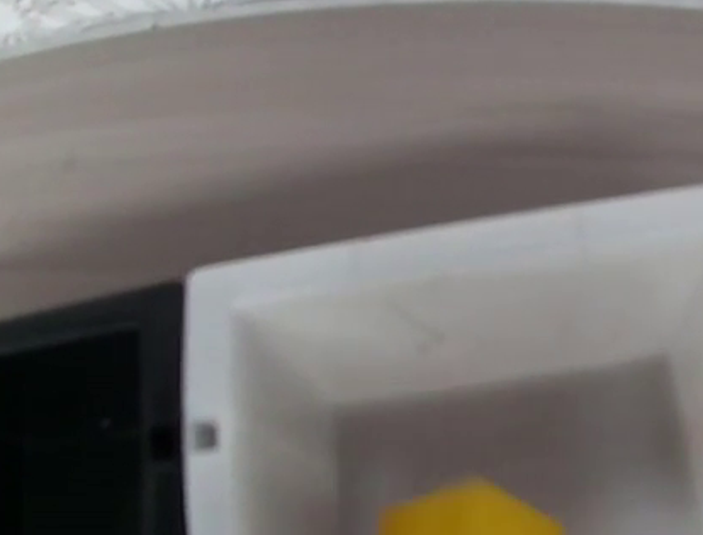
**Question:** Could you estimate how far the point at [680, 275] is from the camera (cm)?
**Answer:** roughly 14.4 cm

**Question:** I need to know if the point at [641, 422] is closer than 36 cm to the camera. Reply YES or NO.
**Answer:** YES

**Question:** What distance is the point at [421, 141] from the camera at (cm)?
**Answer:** roughly 24.4 cm

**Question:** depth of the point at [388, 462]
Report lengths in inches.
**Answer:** roughly 7.7 in

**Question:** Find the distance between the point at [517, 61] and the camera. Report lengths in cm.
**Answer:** roughly 24.9 cm

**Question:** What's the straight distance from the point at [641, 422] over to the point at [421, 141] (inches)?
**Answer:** roughly 4.7 in

